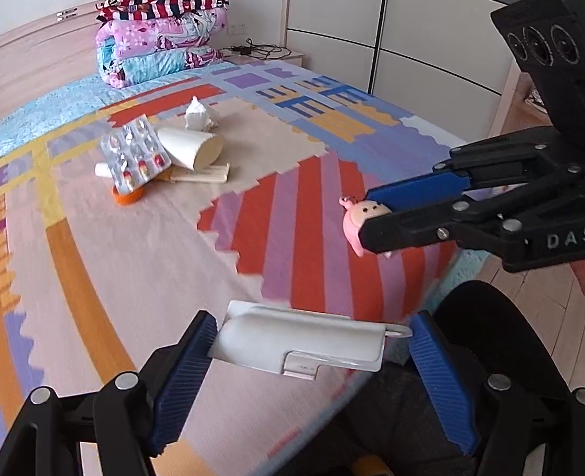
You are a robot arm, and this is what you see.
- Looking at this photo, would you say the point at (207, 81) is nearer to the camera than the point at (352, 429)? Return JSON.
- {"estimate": false}
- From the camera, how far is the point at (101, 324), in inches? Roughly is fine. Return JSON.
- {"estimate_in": 7}
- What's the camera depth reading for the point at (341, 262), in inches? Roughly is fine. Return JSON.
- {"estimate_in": 10}
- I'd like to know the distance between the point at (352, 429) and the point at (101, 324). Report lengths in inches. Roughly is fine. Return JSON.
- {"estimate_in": 12}
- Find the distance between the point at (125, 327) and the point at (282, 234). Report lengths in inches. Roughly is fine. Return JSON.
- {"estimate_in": 6}
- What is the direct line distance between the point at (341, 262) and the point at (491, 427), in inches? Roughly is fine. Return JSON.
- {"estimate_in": 8}
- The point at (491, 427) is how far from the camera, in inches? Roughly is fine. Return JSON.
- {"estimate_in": 2}
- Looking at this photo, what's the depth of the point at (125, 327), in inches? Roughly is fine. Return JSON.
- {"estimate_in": 7}
